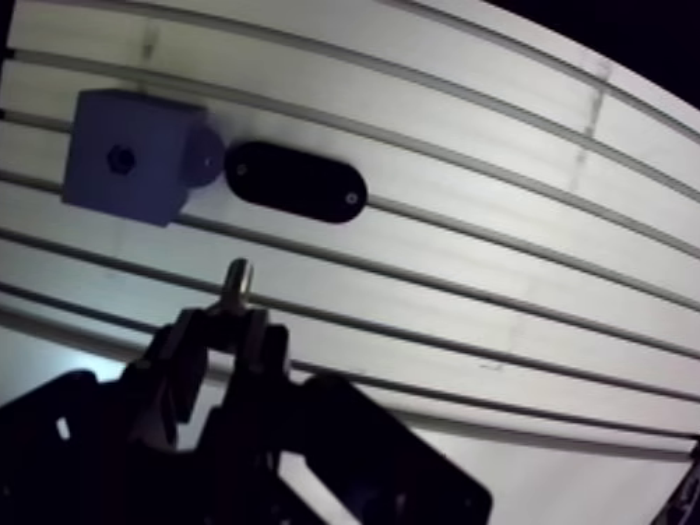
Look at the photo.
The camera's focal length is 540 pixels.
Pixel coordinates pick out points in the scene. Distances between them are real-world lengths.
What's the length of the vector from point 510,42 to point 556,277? 199mm.
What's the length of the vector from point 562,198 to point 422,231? 126mm.
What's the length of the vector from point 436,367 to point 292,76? 268mm.
